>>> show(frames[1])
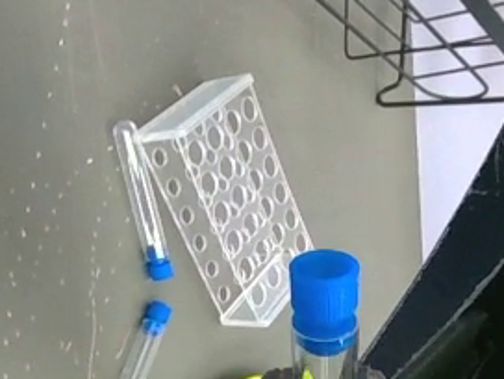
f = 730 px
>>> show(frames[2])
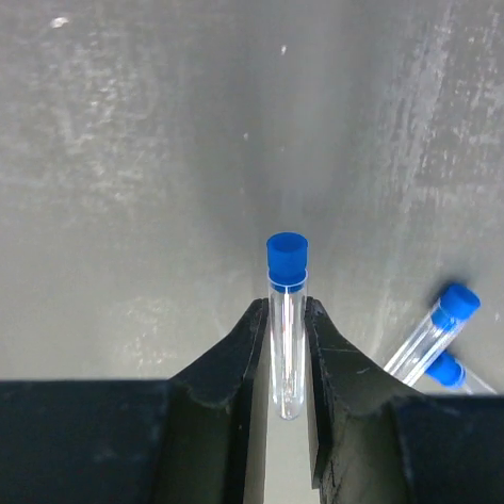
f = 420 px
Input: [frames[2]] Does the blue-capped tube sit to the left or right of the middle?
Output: right
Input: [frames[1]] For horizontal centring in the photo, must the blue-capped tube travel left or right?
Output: right
